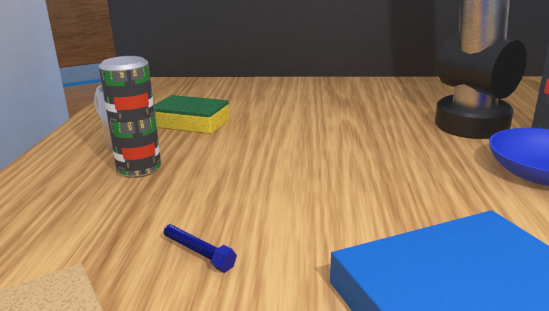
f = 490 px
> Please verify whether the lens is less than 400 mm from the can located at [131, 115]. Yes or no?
No.
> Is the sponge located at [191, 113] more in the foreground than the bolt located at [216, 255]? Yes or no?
No.
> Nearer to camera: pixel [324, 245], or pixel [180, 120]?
Closer: pixel [324, 245]
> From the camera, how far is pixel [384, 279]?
About 349 mm.
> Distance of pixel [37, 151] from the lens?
About 655 mm from the camera.
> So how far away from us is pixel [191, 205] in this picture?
I'd estimate 514 mm.
